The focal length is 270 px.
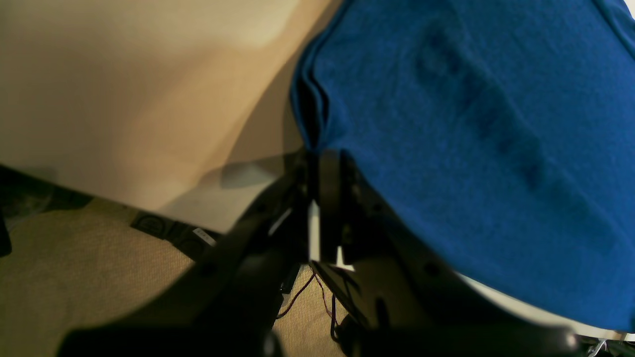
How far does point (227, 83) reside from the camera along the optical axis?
117mm

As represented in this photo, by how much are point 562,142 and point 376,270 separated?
0.201 m

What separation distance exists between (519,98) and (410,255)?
169 mm

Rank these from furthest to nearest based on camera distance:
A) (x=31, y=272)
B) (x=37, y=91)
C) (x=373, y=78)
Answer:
(x=31, y=272)
(x=373, y=78)
(x=37, y=91)

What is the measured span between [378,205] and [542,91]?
0.580 feet

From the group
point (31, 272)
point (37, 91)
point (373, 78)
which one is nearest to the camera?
point (37, 91)

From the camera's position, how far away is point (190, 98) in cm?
11.3

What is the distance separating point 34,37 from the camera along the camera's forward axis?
0.093 meters

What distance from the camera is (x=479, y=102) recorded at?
0.159 meters

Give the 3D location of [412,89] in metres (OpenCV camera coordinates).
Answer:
(0.048, -0.050, 0.146)

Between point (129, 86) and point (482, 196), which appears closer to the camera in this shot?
point (129, 86)

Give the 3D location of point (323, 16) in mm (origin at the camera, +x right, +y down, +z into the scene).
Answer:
(0, -80, 131)

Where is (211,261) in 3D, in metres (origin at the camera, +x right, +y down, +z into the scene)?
(-0.027, 0.019, 0.064)

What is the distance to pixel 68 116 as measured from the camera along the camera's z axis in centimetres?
10.0

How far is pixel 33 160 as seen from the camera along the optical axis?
9.8 centimetres

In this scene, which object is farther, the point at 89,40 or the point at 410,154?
the point at 410,154

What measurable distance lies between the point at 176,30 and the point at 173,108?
1.22 inches

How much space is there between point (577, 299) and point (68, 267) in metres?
1.035

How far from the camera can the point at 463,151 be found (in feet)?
0.531

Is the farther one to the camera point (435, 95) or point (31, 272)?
point (31, 272)

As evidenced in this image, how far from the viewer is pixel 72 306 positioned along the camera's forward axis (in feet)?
2.398

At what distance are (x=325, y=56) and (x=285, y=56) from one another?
0.75 inches

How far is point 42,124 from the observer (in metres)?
0.097
